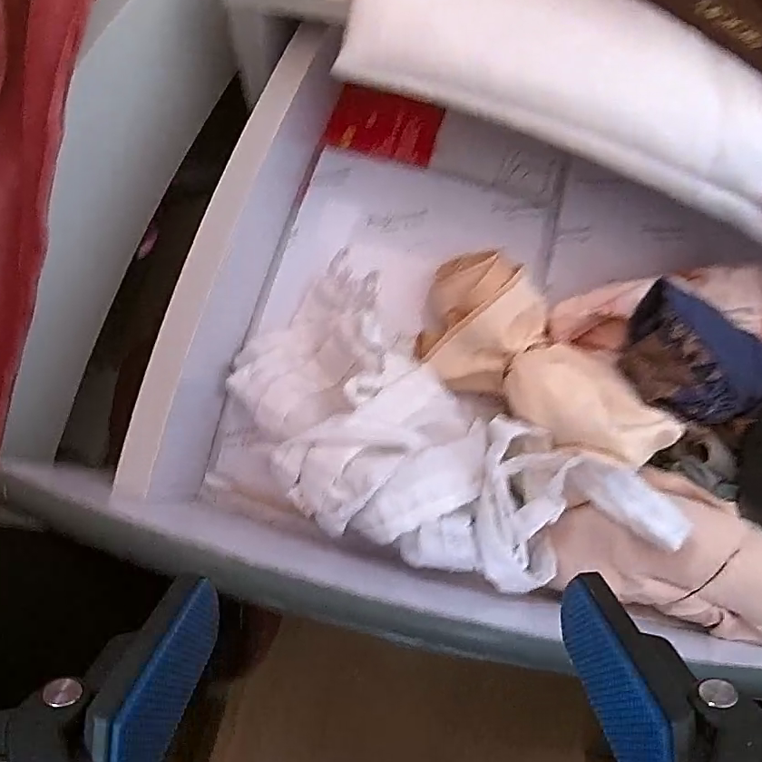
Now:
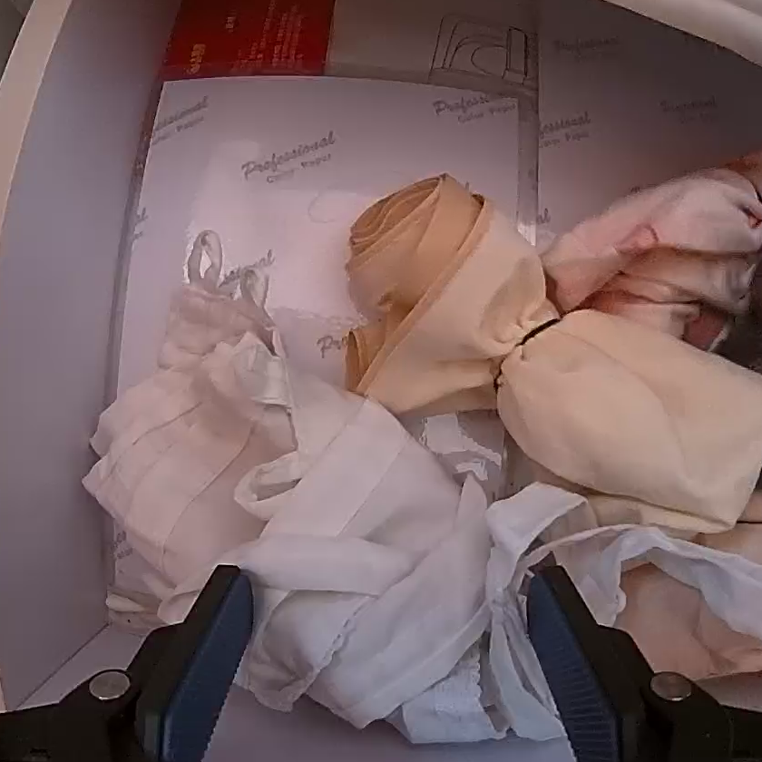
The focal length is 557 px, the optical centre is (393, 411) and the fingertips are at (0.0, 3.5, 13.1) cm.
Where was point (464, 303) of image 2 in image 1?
[497, 318]
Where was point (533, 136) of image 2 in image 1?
[551, 235]
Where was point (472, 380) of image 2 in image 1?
[492, 365]
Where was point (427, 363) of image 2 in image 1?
[468, 350]
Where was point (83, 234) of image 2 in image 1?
[259, 236]
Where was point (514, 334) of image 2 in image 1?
[522, 344]
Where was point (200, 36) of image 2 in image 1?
[351, 124]
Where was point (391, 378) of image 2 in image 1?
[445, 354]
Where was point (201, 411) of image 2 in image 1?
[322, 350]
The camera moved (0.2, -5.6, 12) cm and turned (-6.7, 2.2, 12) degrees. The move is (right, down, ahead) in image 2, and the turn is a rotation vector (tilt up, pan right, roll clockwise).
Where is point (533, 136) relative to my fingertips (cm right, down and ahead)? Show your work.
Same point in image 1: (551, 235)
Lens distortion: too large to triangulate
Depth ≈ 21.0 cm
Right of the camera ≈ 6.0 cm
Down from the camera ≈ -11.7 cm
From the fingertips = (right, down, depth) - fingertips = (6.0, -11.7, 21.0) - (0.0, 3.5, 13.1) = (6.0, -15.2, 7.9) cm
If I closed now, would that point be between the fingertips? no
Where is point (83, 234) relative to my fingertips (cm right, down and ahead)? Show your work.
Same point in image 1: (259, 236)
Lens distortion: too large to triangulate
Depth ≈ 17.7 cm
Right of the camera ≈ -11.6 cm
Down from the camera ≈ -6.6 cm
From the fingertips = (right, down, depth) - fingertips = (-11.6, -6.6, 17.7) - (0.0, 3.5, 13.1) = (-11.6, -10.1, 4.6) cm
If I closed now, would that point be between the fingertips? no
